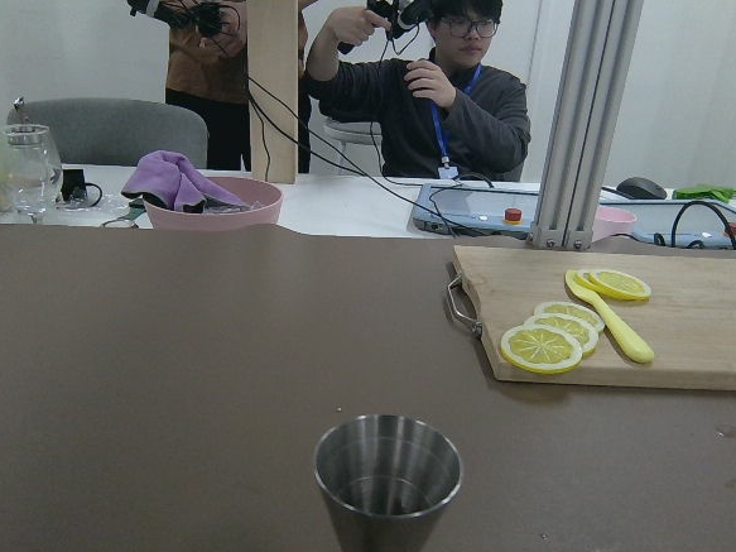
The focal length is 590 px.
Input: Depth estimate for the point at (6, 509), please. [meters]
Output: ~0.306m.
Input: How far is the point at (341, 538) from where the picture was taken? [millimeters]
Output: ~185mm.
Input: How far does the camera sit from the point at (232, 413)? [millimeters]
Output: ~389mm.
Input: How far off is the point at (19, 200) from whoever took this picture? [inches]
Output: ~29.4in.
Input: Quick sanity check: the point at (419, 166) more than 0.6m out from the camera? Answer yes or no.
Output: Yes.
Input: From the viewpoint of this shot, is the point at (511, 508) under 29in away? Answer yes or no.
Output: Yes.
